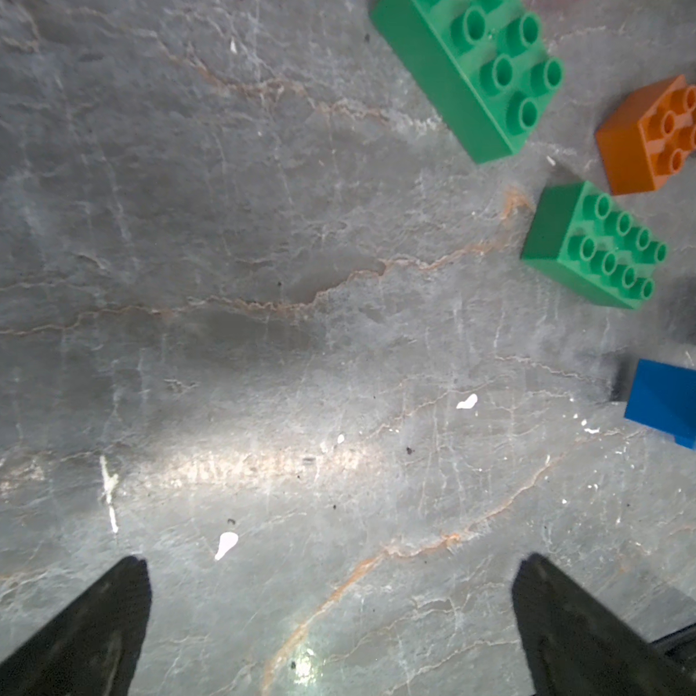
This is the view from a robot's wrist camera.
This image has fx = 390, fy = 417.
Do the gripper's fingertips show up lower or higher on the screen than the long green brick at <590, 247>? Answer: lower
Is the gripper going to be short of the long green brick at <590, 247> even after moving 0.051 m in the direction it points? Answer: yes
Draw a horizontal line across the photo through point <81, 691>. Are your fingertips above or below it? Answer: above
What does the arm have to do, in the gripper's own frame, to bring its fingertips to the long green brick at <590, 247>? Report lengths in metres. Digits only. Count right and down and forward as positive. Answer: 0.106, -0.052, 0.096
